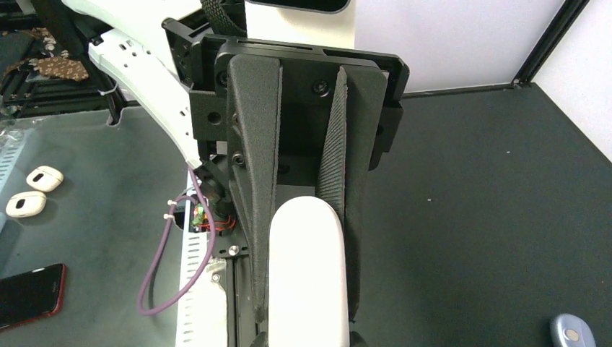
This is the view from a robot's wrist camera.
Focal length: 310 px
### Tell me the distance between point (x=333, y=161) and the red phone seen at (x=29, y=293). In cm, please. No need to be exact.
Close to 56 cm.

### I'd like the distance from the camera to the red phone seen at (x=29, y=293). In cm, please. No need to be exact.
Its depth is about 45 cm.

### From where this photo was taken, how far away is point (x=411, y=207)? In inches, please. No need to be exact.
Somewhere near 22 in.

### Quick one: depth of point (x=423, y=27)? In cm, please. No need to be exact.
It's roughly 68 cm from the lens.

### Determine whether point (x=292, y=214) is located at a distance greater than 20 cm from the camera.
nope

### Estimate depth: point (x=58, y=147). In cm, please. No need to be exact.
63 cm or so.

